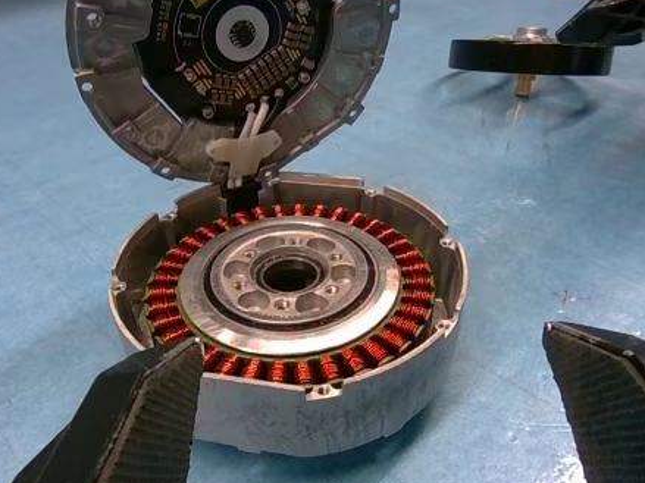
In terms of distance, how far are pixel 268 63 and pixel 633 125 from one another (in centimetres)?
20.5

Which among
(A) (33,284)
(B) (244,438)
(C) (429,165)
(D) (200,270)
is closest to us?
(B) (244,438)

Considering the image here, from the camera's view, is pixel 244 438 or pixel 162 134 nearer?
pixel 244 438

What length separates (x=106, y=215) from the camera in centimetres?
22.5

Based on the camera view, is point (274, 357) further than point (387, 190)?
No

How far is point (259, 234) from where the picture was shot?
165 mm

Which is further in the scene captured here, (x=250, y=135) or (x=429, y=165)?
(x=429, y=165)

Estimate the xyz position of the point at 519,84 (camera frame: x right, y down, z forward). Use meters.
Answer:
(0.104, -0.082, 0.310)

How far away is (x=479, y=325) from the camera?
176 millimetres

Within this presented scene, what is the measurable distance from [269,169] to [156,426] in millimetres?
114

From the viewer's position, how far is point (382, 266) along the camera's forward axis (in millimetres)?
154

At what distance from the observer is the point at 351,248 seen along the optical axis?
0.523 feet

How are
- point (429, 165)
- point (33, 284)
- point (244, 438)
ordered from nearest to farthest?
point (244, 438), point (33, 284), point (429, 165)

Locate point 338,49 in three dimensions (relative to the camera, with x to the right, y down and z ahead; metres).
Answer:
(0.005, -0.055, 0.170)

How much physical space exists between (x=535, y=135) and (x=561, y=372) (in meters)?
0.198

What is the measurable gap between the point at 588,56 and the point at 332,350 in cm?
22.5

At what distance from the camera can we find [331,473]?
0.448 ft

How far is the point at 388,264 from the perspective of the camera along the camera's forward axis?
155mm

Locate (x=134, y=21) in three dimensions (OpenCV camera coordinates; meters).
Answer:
(-0.045, -0.052, 0.140)

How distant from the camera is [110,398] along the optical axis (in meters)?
0.075

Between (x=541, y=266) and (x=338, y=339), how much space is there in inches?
3.85

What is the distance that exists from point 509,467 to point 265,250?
83mm

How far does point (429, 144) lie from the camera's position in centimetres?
27.0
